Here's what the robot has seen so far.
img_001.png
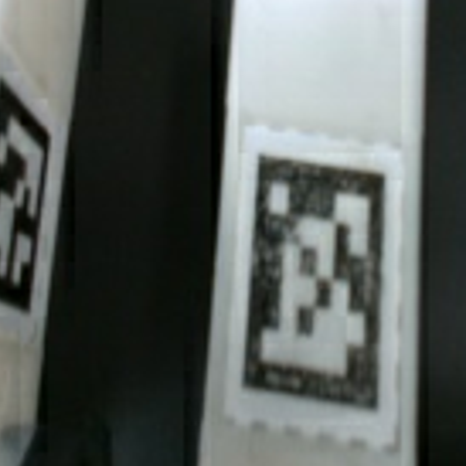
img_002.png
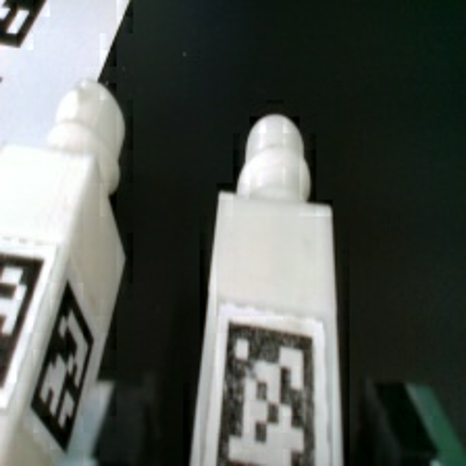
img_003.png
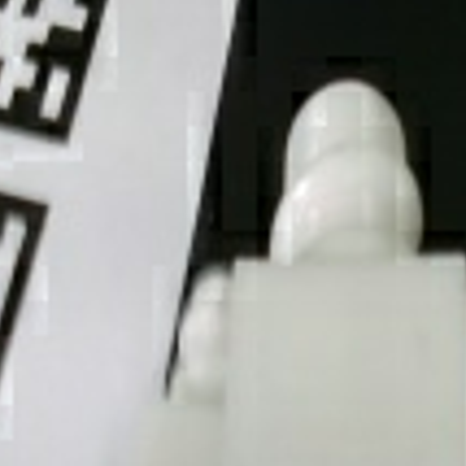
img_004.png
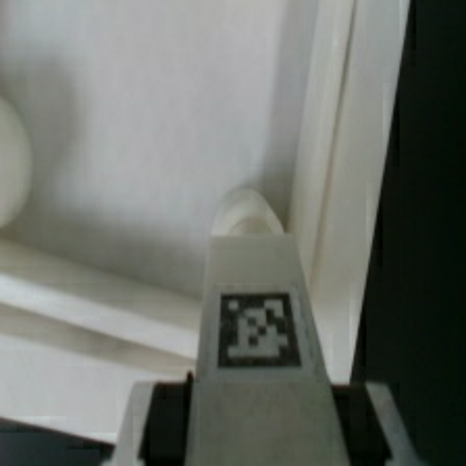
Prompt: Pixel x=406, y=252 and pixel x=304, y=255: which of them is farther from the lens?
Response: pixel x=406, y=252

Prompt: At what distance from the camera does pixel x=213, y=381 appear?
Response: 6.6 cm

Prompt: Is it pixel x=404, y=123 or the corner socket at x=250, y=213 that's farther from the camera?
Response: pixel x=404, y=123

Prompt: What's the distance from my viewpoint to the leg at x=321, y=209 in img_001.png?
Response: 7.9 cm

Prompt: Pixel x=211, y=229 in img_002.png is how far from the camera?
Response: 12.2 cm

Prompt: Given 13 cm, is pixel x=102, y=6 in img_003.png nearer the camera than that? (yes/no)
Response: no

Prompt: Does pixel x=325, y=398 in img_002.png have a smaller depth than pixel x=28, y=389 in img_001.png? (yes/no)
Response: yes

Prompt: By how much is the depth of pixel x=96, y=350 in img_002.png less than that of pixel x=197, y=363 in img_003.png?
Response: 7.4 cm

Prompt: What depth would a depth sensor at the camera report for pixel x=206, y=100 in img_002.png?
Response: 14.8 cm

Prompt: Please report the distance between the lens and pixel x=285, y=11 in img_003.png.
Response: 25.1 cm

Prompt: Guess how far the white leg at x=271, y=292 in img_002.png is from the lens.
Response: 7.9 cm

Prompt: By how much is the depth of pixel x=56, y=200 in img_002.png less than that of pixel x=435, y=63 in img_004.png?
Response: 6.6 cm

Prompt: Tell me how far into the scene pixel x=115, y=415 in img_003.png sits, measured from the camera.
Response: 20.0 cm

